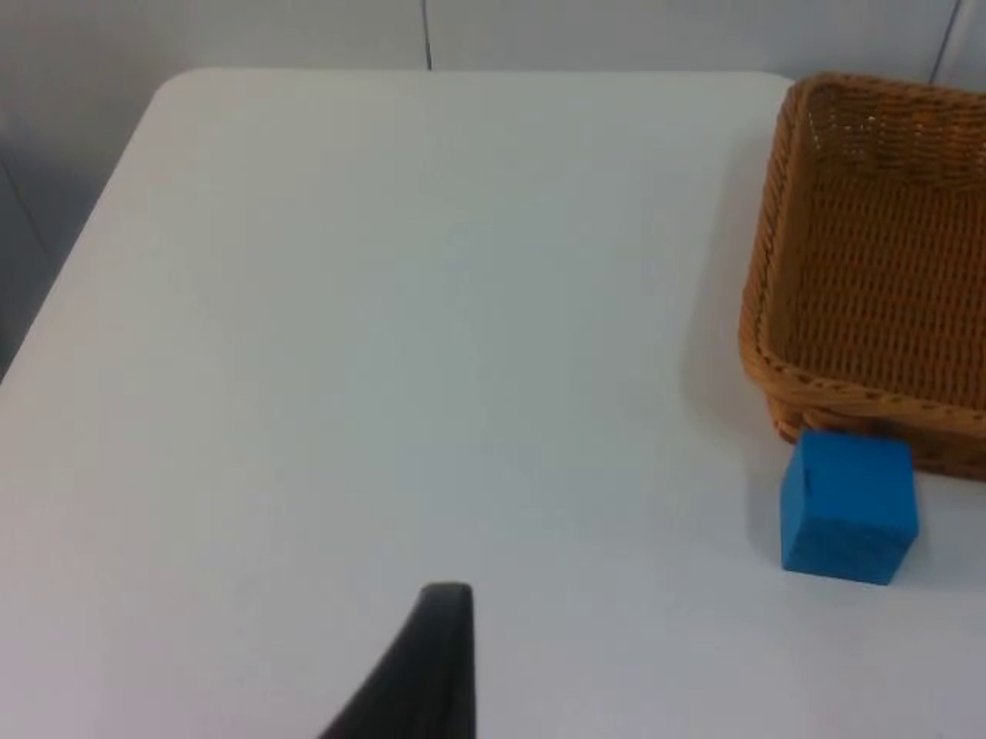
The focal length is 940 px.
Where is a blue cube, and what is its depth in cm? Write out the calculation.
Location: (848, 491)
Endpoints: (841, 577), (858, 438)
Apparent span = √((858 - 841)² + (577 - 438)²) = 140 px
Actual span ≈ 6.6 cm
Depth = focal length × actual span / apparent span = 940 × 6.6 / 140 = 44.3 cm
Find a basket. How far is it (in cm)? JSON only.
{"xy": [865, 319], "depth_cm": 55.1}
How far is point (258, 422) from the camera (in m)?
0.519
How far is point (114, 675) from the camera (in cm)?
42.4
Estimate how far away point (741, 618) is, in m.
0.438
